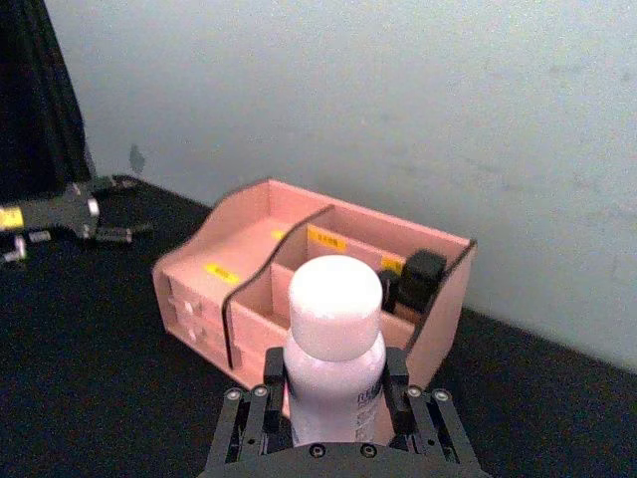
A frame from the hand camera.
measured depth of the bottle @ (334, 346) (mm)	133
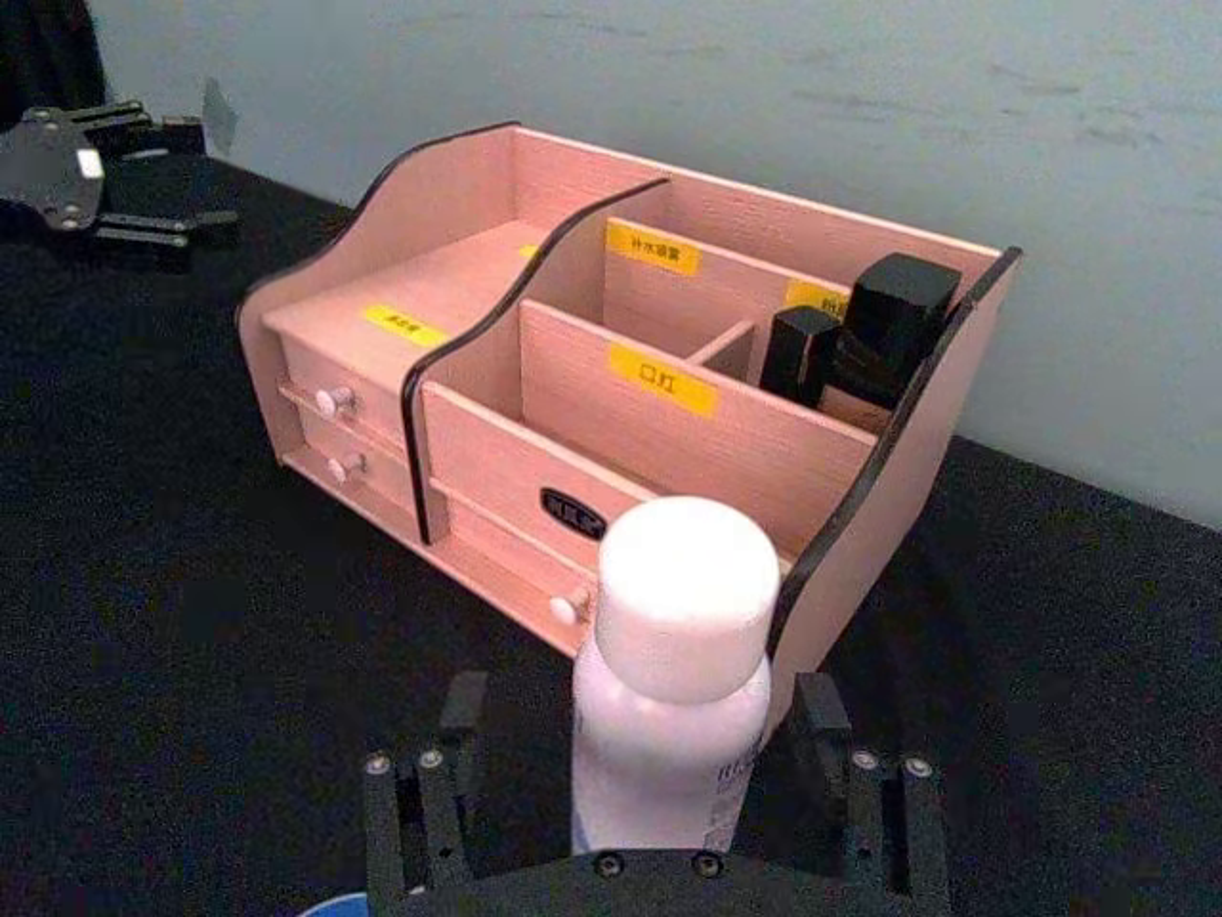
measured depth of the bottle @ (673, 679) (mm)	143
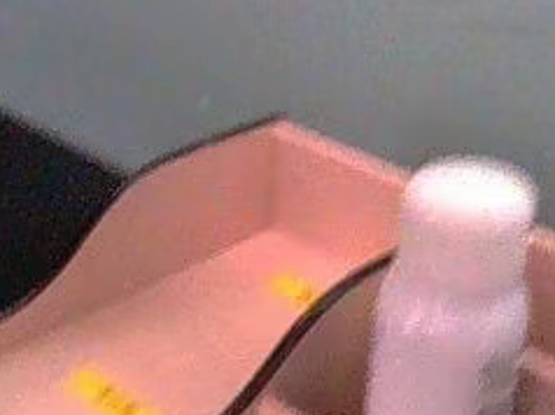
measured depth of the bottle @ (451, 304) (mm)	247
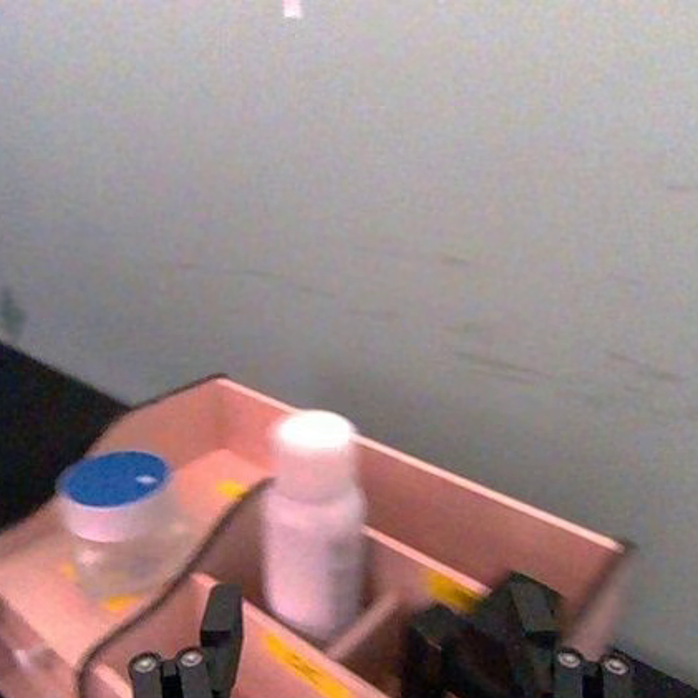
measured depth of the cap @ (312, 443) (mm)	258
